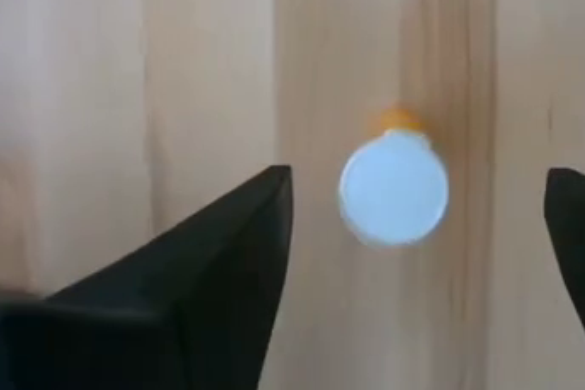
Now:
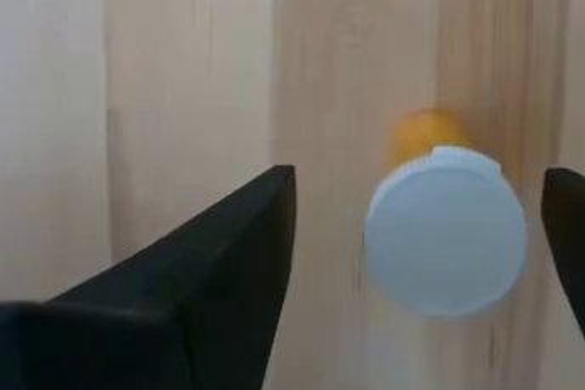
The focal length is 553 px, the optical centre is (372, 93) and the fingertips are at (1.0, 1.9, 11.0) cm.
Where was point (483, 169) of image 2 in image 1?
[419, 143]
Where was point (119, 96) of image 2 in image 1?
[156, 101]
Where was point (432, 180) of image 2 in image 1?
[382, 153]
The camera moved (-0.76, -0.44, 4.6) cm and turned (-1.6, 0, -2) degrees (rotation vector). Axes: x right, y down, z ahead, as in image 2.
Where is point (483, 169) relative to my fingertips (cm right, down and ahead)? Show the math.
In image 1: (419, 143)
Lens distortion: small
Without the rotation = (419, 143) rotated by (1.6, 0, 2) degrees = (417, 129)
Shift in x = 417 - 483 = -66 px
Pixels from centre = 417 - 372 = 45 px
Depth = (focal length * move right - pixels from centre * move ahead) / shift = (553 * (-0.76) - 45 * 4.6) / (-66) = (-420.28 - 207) / (-66) = -627.28 / (-66) = 9.5 cm
Right of the camera = (x - centre x) * depth / focal length = (483 - 372) * 9.5 / 553 = 1.9 cm
Down from the camera = (y - centre y) * depth / focal length = (169 - 93) * 9.5 / 553 = 1.3 cm
Offset = (right, down, depth) - fingertips = (1.9, 1.3, 9.5) - (1.0, 1.9, 11.0) = (0.9, -0.6, -1.5) cm
Between the fingers? maybe
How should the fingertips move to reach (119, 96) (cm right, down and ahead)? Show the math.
In image 1: (156, 101)
Lens distortion: small
Without the rotation = (156, 101) rotated by (1.6, 0, 2) degrees = (156, 78)
Shift in x = 156 - 119 = 37 px
Pixels from centre = 156 - 372 = -216 px
Depth = (focal length * move right - pixels from centre * move ahead) / shift = (553 * (-0.76) - (-216) * 4.6) / 37 = (-420.28 - (-993.6)) / 37 = 573.32 / 37 = 15.5 cm
Right of the camera = (x - centre x) * depth / focal length = (119 - 372) * 15.5 / 553 = -7.1 cm
Down from the camera = (y - centre y) * depth / focal length = (96 - 93) * 15.5 / 553 = 0.1 cm
Offset = (right, down, depth) - fingertips = (-7.1, 0.1, 15.5) - (1.0, 1.9, 11.0) = (-8.1, -1.8, 4.5) cm
Between the fingers? no
